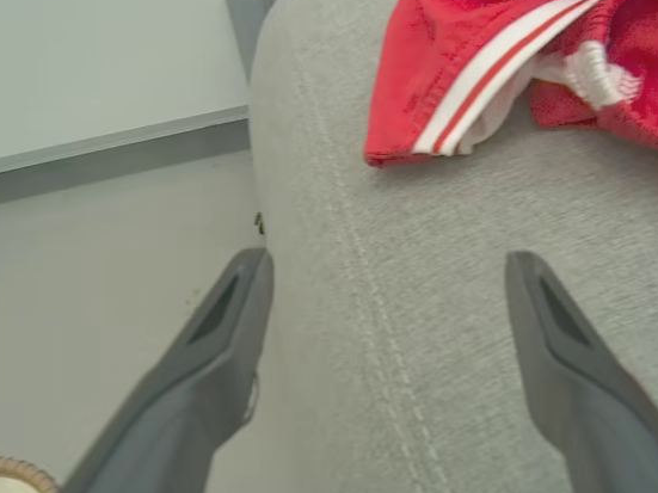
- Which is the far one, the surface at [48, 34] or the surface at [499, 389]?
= surface at [48, 34]
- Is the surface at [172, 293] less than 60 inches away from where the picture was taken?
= Yes
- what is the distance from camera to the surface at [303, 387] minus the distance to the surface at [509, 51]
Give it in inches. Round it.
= 2
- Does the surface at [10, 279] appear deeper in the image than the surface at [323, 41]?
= Yes
